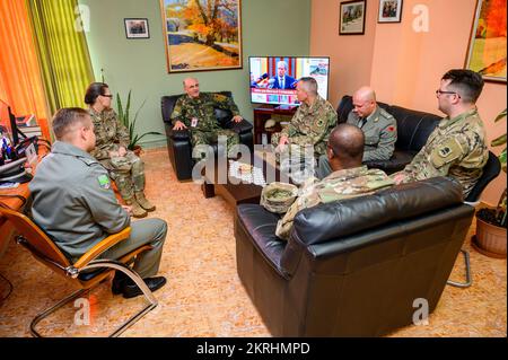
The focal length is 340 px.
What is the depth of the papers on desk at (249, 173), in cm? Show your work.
Edge pixels: (228, 171), (263, 175)
Real size ≈ 31.7 cm
Size in pixels = √((263 − 228)² + (175 − 171)²) = 35 px
Distance from the camera = focal length × real size / size in pixels = 340 × 31.7 / 35 = 307.9 cm
